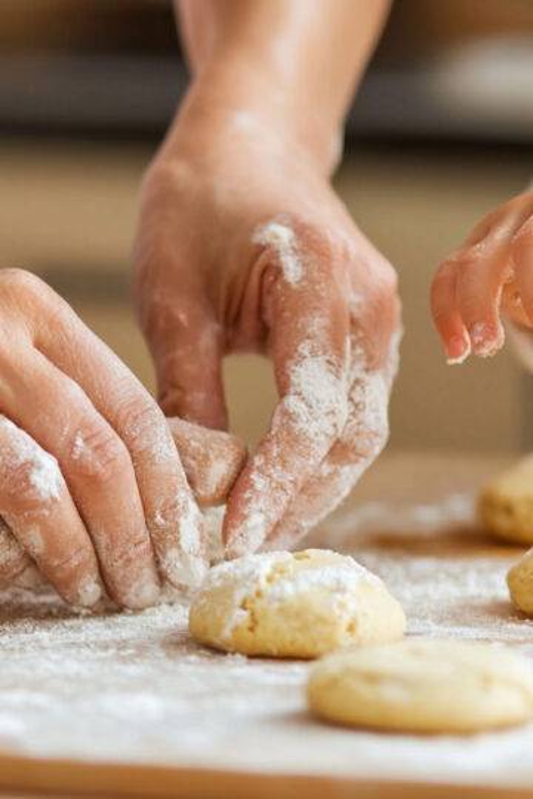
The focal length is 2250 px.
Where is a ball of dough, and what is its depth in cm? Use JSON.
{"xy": [293, 605], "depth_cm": 66.6}
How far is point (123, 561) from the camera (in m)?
0.715
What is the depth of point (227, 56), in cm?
90.8
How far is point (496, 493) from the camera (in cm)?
88.0
